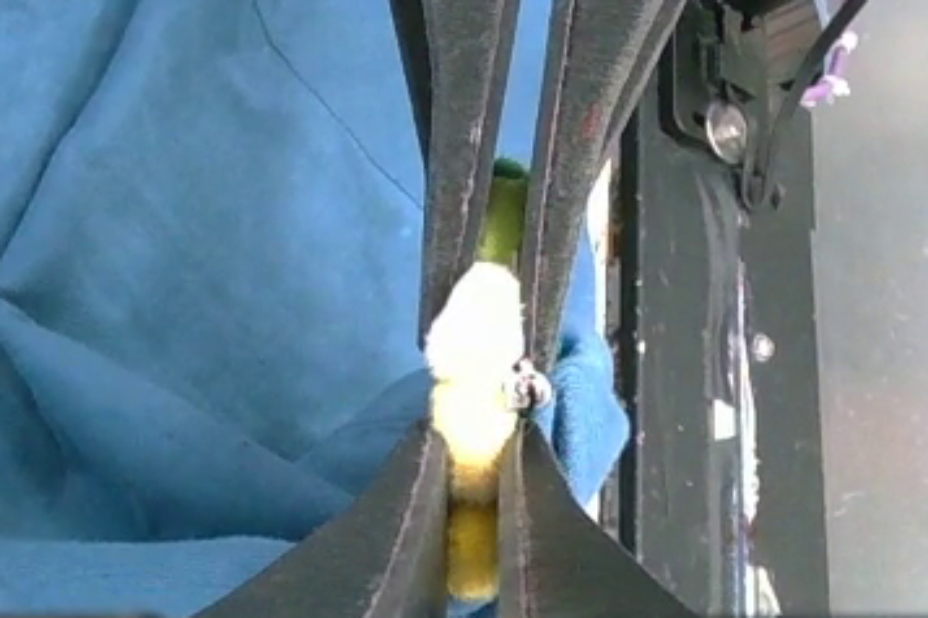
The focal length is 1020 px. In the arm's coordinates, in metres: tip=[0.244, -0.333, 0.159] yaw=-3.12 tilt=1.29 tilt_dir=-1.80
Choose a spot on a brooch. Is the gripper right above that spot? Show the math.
Brooch: at (474, 362)
Where the gripper would land: (202, 511)
Gap right in the image: about -0.011 m (measured parallel to the ground, though from here the point appears right of the landing spot)
Gap up in the image: about 0.007 m
Image right, in the arm's axes = (cos(yaw), sin(yaw)) = (cos(-3.12), sin(-3.12)) = (-1.000, -0.022)
Image up, in the arm's axes = (-sin(yaw), cos(yaw)) = (0.022, -1.000)
Move = gap right * image right + gap up * image up = -0.011 * (-1.000, -0.022) + 0.007 * (0.022, -1.000) = (0.011, -0.007) m
New position = tip + move = (0.244, -0.333) + (0.011, -0.007) = (0.255, -0.340) m
Distance to move = sqrt(0.011^2 + (-0.007)^2) = 0.013 m
Lined up (within 0.02 m)? 0.013 < 0.02, so yes
